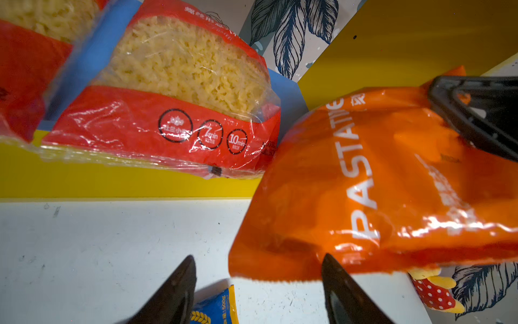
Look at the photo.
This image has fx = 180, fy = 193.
Relative to the TCP, is the orange bag at 376,190 off to the right? (Y/N)
Y.
distance from camera to the orange bag at 376,190? A rough figure will do.
~106 mm.
Determine the vertical component, in the gripper camera image, of the orange bag at 376,190's offset from the gripper's pointing line. A rough figure will do.
24 mm up.
